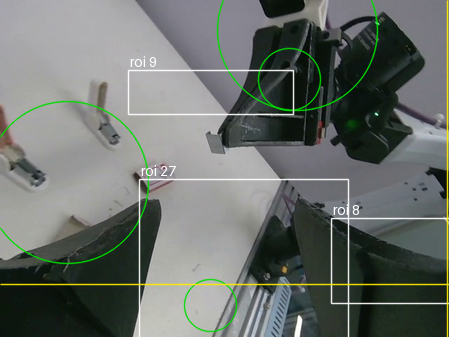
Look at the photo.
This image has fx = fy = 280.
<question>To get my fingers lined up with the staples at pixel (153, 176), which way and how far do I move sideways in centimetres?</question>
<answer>left: 12.0</answer>
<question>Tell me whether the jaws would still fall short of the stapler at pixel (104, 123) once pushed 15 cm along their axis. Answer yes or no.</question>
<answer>yes</answer>
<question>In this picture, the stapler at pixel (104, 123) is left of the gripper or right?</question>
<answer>left</answer>
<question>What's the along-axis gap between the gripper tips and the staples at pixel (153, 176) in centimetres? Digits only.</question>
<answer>20.1</answer>
